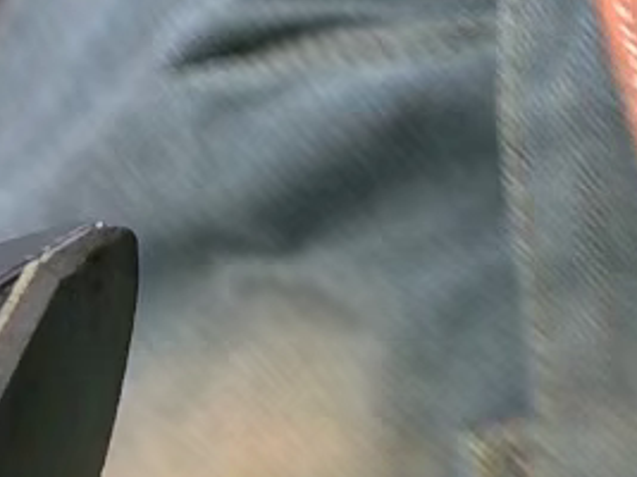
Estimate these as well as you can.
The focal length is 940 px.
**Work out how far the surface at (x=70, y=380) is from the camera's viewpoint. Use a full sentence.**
In camera coordinates, the surface at (x=70, y=380) has a depth of 7.9 cm.

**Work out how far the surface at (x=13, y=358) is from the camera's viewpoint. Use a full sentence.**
In camera coordinates, the surface at (x=13, y=358) has a depth of 6.8 cm.

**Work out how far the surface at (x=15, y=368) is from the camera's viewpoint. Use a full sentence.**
In camera coordinates, the surface at (x=15, y=368) has a depth of 6.8 cm.

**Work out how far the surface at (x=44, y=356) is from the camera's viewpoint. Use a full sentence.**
In camera coordinates, the surface at (x=44, y=356) has a depth of 7.3 cm.

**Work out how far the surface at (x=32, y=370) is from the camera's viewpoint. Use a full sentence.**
In camera coordinates, the surface at (x=32, y=370) has a depth of 7.0 cm.

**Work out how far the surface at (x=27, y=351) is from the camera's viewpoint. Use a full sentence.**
In camera coordinates, the surface at (x=27, y=351) has a depth of 6.9 cm.

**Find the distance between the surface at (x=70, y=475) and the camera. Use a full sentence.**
From where the picture was taken, the surface at (x=70, y=475) is about 7.9 cm away.

